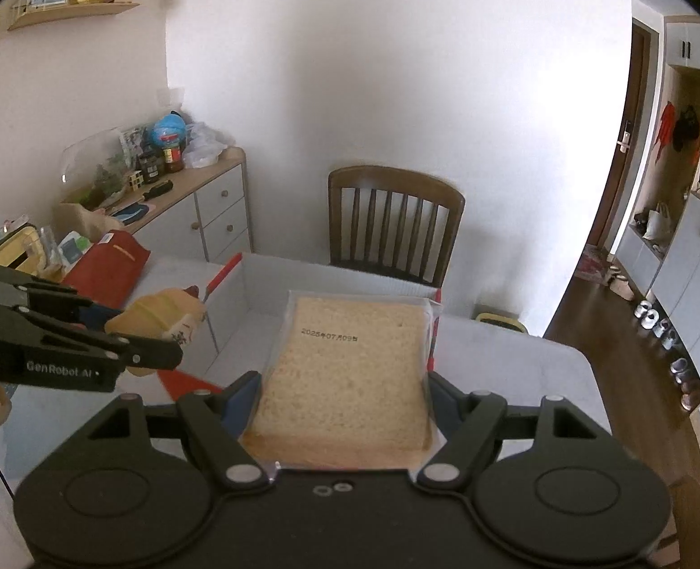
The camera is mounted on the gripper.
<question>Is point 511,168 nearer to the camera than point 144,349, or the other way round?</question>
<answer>Point 144,349</answer>
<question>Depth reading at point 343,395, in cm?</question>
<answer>12.6 cm</answer>
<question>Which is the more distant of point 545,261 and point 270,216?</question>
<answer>Point 270,216</answer>
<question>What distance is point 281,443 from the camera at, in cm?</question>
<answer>11.0 cm</answer>
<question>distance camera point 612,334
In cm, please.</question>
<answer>161.5 cm</answer>
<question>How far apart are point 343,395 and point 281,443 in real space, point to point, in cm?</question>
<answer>3.1 cm</answer>
